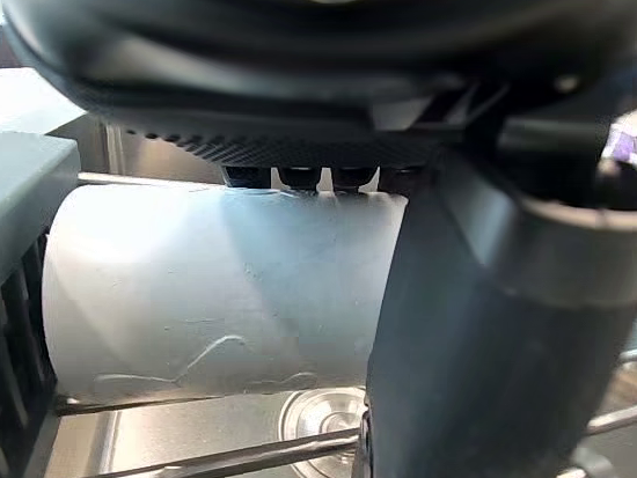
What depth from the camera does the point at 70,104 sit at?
31.9 centimetres

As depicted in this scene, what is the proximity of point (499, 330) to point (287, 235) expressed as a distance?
0.180ft

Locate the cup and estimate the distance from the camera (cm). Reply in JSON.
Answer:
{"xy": [219, 280], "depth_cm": 8.1}

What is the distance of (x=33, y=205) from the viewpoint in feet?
0.280

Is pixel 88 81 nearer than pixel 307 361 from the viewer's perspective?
Yes

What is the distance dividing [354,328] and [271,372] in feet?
0.076

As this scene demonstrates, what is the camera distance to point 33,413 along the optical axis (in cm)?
8.0

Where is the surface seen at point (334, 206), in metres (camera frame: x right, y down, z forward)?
(0.004, -0.009, 0.096)

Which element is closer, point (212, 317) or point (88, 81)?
point (88, 81)

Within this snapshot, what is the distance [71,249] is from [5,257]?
13 mm

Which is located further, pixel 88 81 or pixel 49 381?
pixel 49 381

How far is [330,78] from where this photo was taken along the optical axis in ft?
0.154

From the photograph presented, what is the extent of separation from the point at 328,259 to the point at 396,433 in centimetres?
4.1

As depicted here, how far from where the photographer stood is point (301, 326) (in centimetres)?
8.3

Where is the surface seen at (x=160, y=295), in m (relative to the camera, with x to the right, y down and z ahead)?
(-0.036, 0.013, 0.079)

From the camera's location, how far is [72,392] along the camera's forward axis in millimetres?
81

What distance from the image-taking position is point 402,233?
0.067 m

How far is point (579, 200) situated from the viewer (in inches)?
1.81
